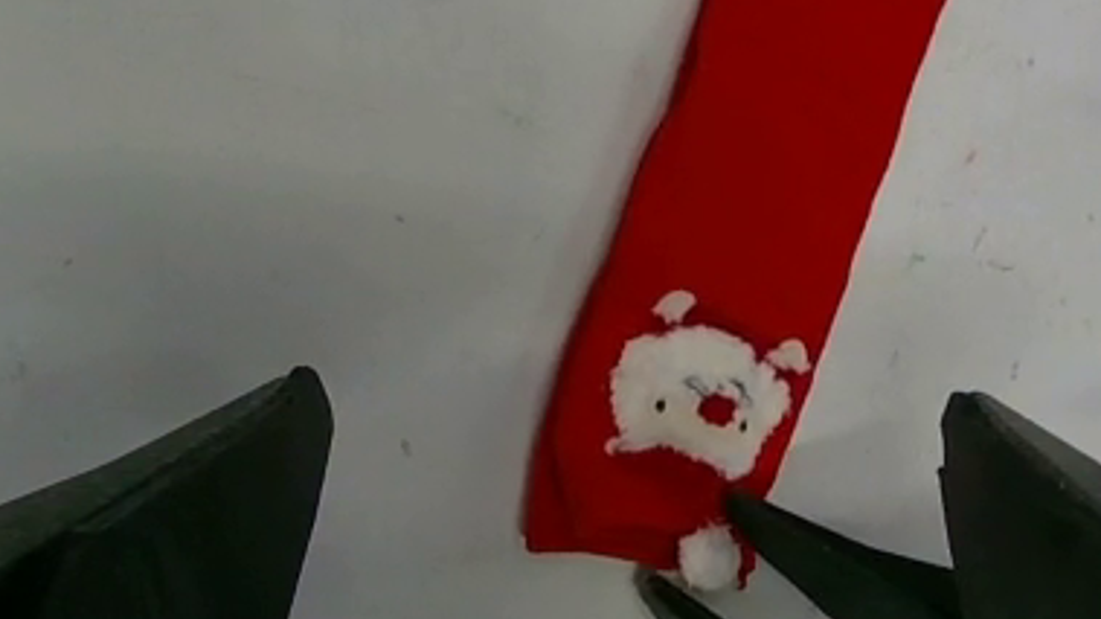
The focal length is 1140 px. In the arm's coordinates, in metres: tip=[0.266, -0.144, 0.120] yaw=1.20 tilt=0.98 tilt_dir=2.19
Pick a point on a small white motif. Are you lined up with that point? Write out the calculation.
Small white motif: at (695, 396)
Where the gripper would land if lowered vertically: (304, 305)
Error right in the picture ≈ 0.096 m
Error up in the picture ≈ -0.030 m
Picture right, in the arm's axes = (cos(yaw), sin(yaw)) = (cos(1.20), sin(1.20)) = (0.362, 0.932)
Picture up, in the arm's axes = (-sin(yaw), cos(yaw)) = (-0.932, 0.362)
Move = error right × picture right + error up × picture up = 0.096 × (0.362, 0.932) + (-0.030) × (-0.932, 0.362) = (0.063, 0.079) m
Target = tip + move = (0.266, -0.144) + (0.063, 0.079) = (0.329, -0.065) m
Length of the move = √(0.063² + 0.079²) = 0.101 m
Lined up (within 0.02 m)? 0.101 ≥ 0.02, so no
